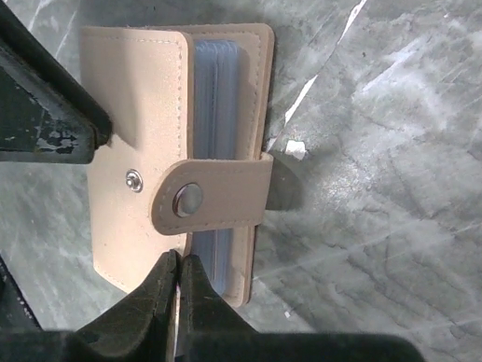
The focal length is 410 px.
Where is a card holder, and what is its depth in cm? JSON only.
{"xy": [166, 195], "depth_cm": 10.9}
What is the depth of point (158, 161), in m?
0.136
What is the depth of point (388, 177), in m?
0.114
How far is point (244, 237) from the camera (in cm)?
15.0
